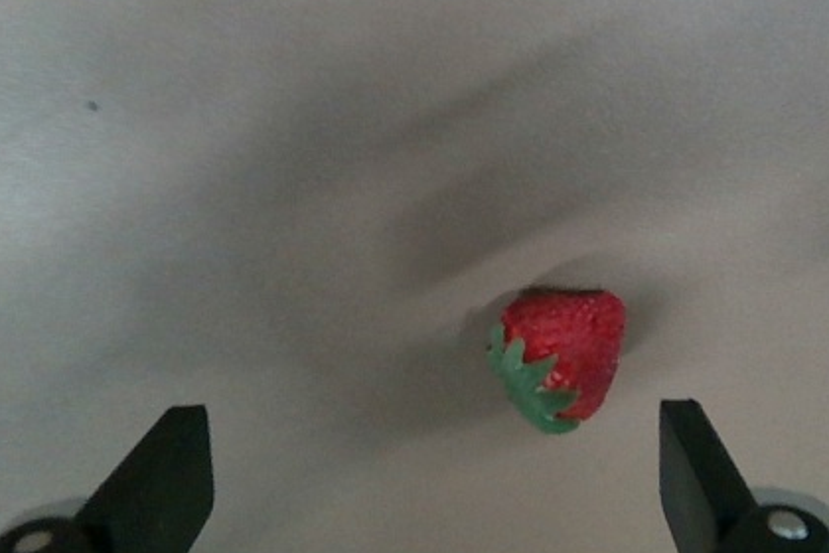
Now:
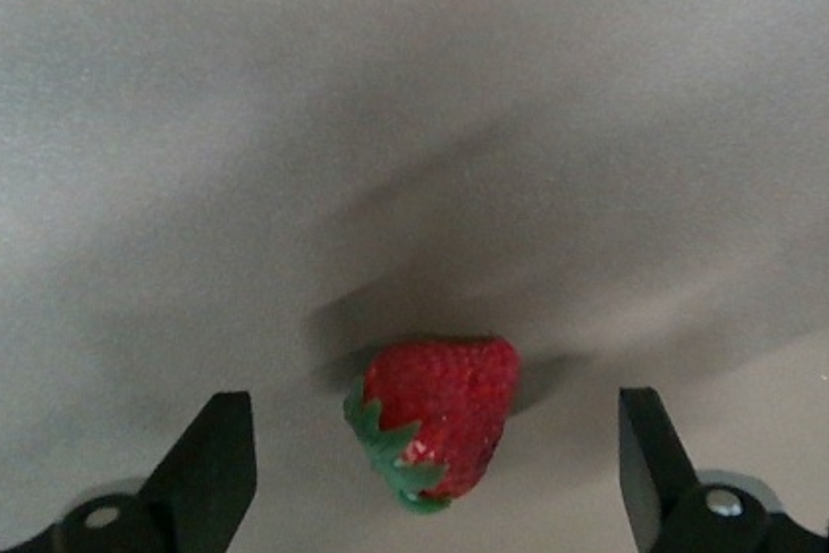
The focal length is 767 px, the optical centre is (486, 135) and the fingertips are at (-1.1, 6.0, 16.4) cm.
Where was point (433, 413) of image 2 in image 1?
[566, 349]
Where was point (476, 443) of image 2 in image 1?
[602, 373]
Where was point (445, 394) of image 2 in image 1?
[573, 334]
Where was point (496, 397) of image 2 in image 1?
[612, 337]
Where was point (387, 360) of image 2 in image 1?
[523, 307]
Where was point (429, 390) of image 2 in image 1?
[560, 331]
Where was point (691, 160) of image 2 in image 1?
[749, 132]
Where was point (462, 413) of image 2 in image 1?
[589, 349]
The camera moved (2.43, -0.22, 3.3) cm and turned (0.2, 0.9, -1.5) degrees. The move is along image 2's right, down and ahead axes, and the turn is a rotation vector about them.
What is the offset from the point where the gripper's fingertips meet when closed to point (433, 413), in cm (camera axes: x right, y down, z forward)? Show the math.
Match in image 1: (566, 349)
Lens distortion: small
Corrected for the turn = (566, 349) rotated by (-0.2, -0.9, 1.5) degrees = (548, 353)
Parallax in x = 548 − 433 = 115 px
Pixels from centre = 548 − 486 = 62 px
Depth = (focal length × move right − pixels from centre × move ahead) ÷ parallax = (767 × 2.43 − 62 × 3.3) ÷ 115 = (1863.81 − 204.6) ÷ 115 = 1659.21 ÷ 115 = 14.4 cm
Right of the camera = (x − centre x) × depth ÷ focal length = (433 − 486) × 14.4 ÷ 767 = -1.0 cm
Down from the camera = (y − centre y) × depth ÷ focal length = (413 − 135) × 14.4 ÷ 767 = 5.2 cm
Offset = (right, down, depth) − fingertips = (-1.0, 5.2, 14.4) − (-1.1, 6.0, 16.4) = (0.1, -0.8, -2.0) cm
Is that point where the fingertips would close? yes
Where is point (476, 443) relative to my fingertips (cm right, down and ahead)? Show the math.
Match in image 1: (602, 373)
Lens distortion: small
Corrected for the turn = (602, 373) rotated by (-0.2, -0.9, 1.5) degrees = (584, 378)
Parallax in x = 584 − 476 = 108 px
Pixels from centre = 584 − 486 = 98 px
Depth = (focal length × move right − pixels from centre × move ahead) ÷ parallax = (767 × 2.43 − 98 × 3.3) ÷ 108 = (1863.81 − 323.4) ÷ 108 = 1540.41 ÷ 108 = 14.3 cm
Right of the camera = (x − centre x) × depth ÷ focal length = (476 − 486) × 14.3 ÷ 767 = -0.2 cm
Down from the camera = (y − centre y) × depth ÷ focal length = (443 − 135) × 14.3 ÷ 767 = 5.7 cm
Offset = (right, down, depth) − fingertips = (-0.2, 5.7, 14.3) − (-1.1, 6.0, 16.4) = (0.9, -0.3, -2.1) cm
Is that point where the fingertips would close? yes
